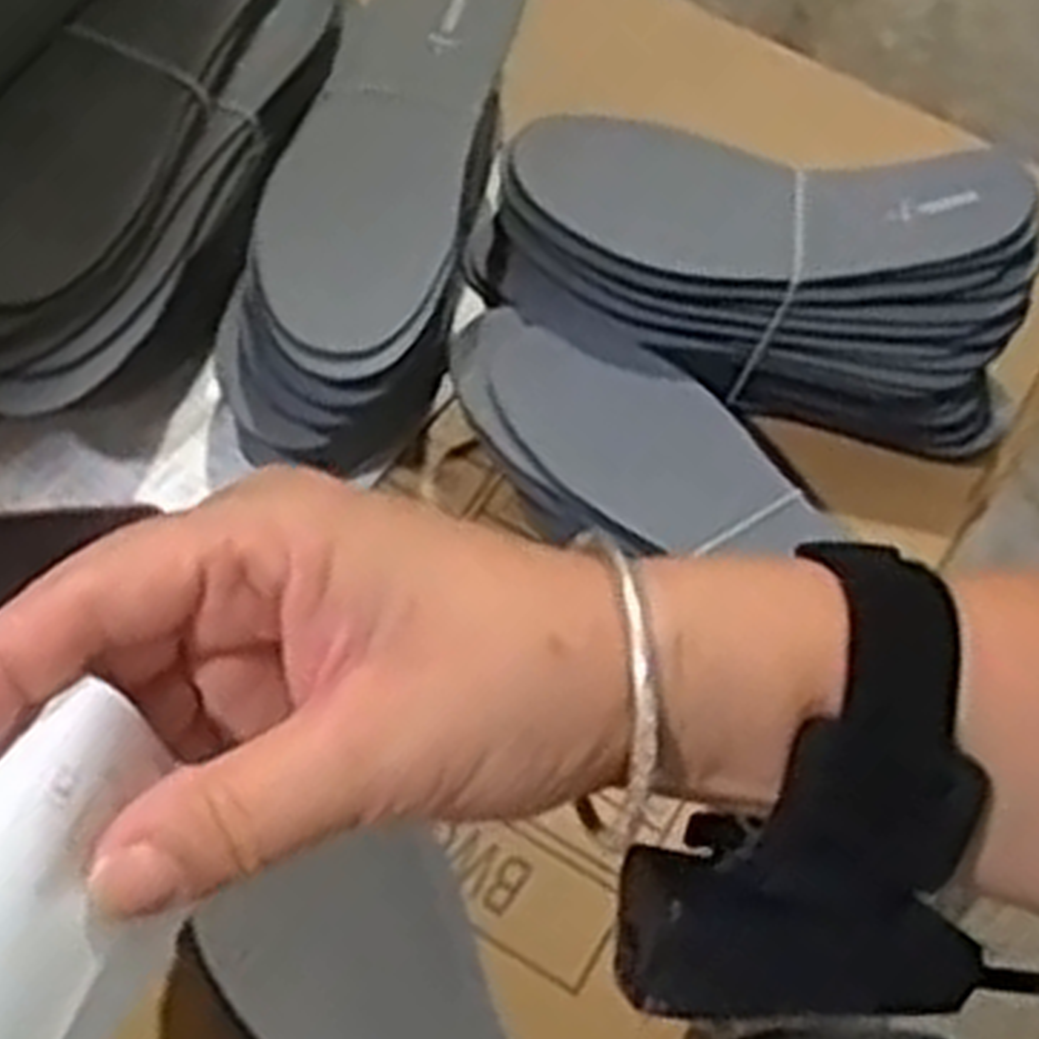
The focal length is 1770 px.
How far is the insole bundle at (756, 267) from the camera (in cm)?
76.9
